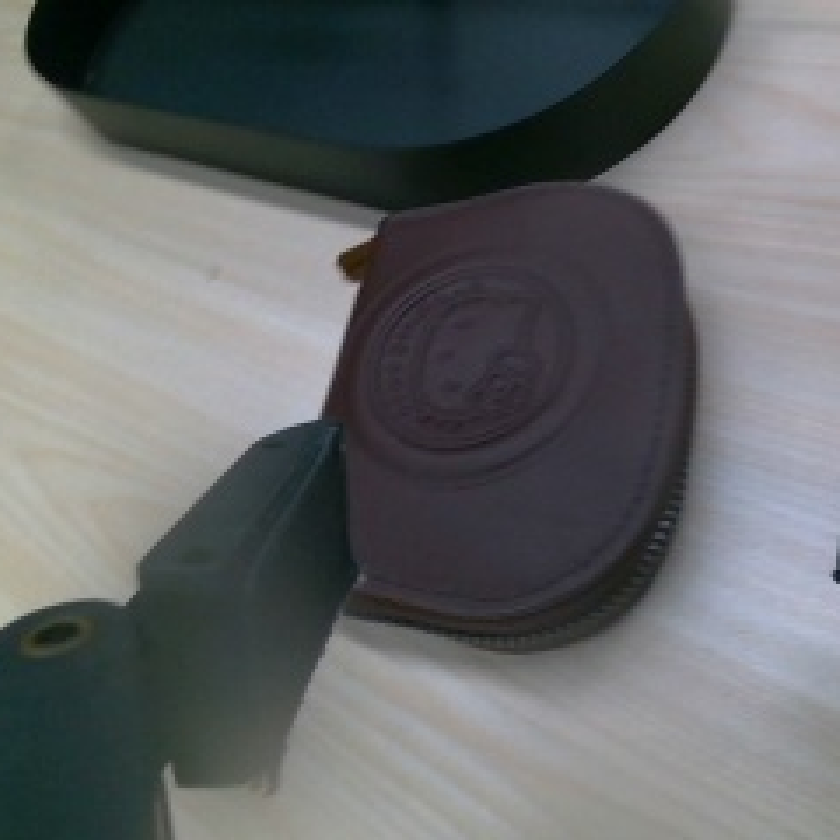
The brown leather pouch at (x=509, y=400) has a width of 8 cm.
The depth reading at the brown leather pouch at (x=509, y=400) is 16 cm.
